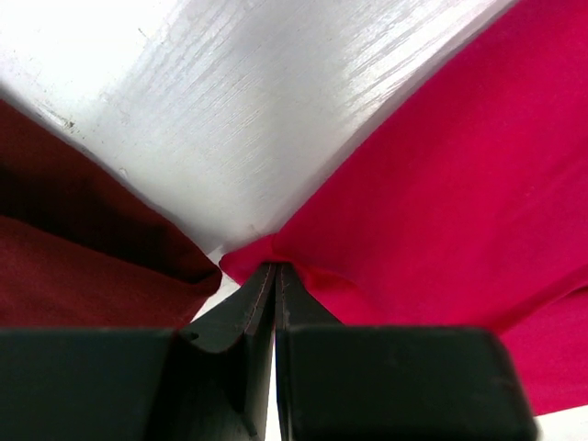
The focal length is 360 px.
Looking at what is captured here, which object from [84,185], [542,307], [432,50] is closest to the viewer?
[432,50]

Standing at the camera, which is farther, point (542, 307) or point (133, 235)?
point (542, 307)

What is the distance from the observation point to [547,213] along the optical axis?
12.8cm

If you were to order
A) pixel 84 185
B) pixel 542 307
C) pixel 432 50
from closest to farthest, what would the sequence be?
pixel 432 50 < pixel 84 185 < pixel 542 307

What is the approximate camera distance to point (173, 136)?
0.115m

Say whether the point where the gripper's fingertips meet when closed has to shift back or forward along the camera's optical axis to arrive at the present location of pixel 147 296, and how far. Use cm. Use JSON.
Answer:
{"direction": "back", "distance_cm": 3.4}

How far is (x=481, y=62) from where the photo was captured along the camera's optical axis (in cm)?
9.6

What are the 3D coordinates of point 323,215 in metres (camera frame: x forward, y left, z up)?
(0.131, -0.012, 0.004)

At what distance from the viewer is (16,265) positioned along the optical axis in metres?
0.101

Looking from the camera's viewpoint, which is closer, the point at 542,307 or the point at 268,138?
the point at 268,138

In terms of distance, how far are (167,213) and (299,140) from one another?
5.8 centimetres

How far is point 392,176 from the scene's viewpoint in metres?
0.120

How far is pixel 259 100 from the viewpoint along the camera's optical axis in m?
0.107

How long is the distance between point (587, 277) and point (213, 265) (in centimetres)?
15.0

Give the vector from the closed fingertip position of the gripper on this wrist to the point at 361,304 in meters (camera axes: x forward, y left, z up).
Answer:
(0.008, -0.037, -0.017)

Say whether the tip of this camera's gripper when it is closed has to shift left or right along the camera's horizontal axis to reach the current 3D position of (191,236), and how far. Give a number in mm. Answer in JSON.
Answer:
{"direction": "left", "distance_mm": 34}

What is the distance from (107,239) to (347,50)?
10.2cm

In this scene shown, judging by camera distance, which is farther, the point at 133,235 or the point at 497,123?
the point at 133,235

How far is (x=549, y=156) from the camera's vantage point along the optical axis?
0.114m

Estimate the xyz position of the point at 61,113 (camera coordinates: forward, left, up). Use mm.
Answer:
(111, 71, 35)

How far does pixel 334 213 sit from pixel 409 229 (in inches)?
1.14

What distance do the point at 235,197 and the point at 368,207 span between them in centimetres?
4.8

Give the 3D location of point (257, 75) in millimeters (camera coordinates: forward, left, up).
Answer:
(102, 9, 43)

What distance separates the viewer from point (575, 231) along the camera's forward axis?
0.130 meters

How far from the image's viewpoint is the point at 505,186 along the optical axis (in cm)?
12.2

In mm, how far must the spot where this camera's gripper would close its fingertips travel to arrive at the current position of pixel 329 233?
28

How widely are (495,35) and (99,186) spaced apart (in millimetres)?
127
